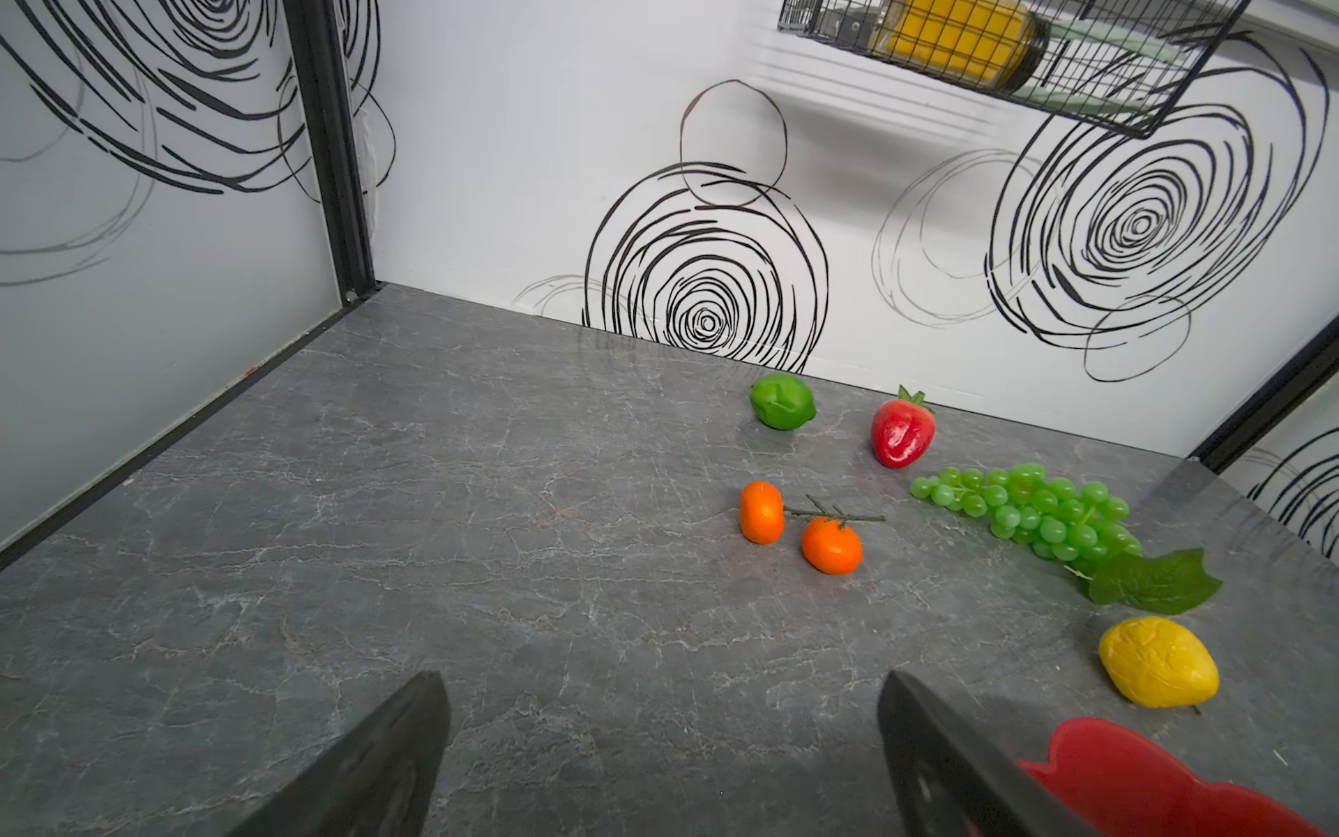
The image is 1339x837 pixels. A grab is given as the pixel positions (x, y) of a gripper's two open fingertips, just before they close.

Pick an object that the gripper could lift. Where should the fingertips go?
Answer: [[745, 390], [817, 428]]

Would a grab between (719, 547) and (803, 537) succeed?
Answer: No

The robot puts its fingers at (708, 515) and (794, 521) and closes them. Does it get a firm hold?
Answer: Yes

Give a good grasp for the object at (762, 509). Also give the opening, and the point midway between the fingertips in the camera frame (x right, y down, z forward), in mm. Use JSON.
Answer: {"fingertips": [[721, 508], [792, 546]], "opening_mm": 59, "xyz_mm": [69, 73, 359]}

